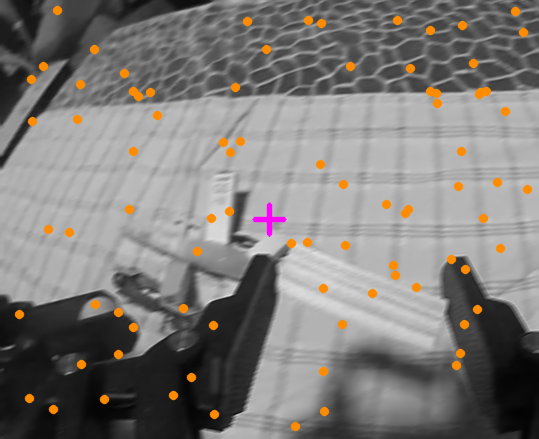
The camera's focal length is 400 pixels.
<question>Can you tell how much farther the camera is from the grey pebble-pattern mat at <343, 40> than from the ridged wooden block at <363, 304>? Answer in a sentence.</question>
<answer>The depth of the grey pebble-pattern mat at <343, 40> exceeds that of the ridged wooden block at <363, 304> by 30.0 centimeters.</answer>
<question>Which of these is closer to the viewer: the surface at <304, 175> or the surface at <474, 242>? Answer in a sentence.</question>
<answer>Of the surface at <304, 175> and the surface at <474, 242>, the camera is closer to the surface at <474, 242>.</answer>
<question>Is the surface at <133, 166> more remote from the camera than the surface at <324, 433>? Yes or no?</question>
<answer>Yes</answer>
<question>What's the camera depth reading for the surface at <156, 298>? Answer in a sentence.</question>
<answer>The distance from the camera to the surface at <156, 298> is 27.1 centimeters.</answer>
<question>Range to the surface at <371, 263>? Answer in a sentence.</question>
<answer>The surface at <371, 263> appears at a camera distance of 25.9 centimeters.</answer>
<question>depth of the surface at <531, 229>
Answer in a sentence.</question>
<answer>From the viewpoint of this photo, the surface at <531, 229> is 23.0 centimeters away.</answer>
